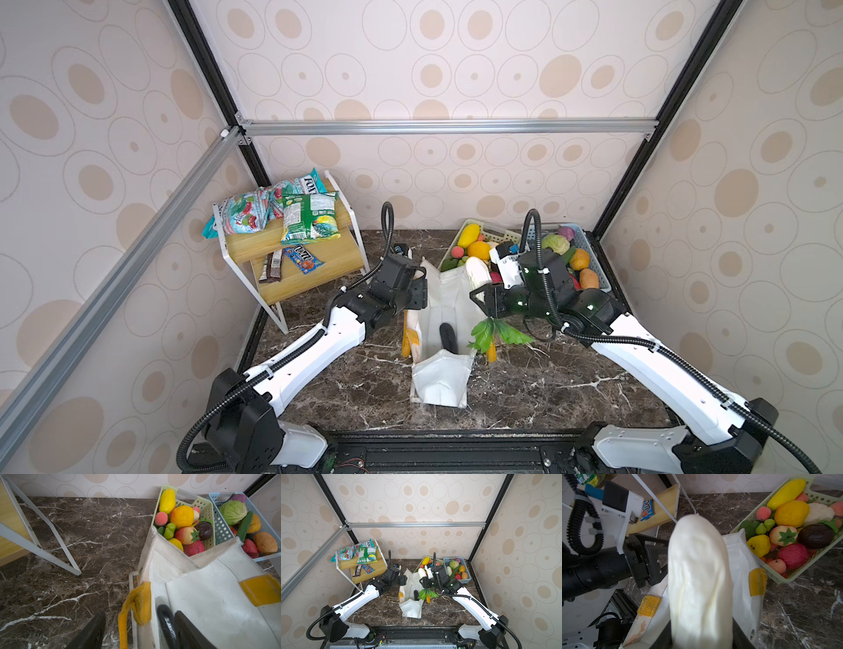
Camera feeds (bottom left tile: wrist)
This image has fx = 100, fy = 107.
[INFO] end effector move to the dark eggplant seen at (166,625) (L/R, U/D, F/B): right: 3 inches; down: 6 inches; forward: 4 inches
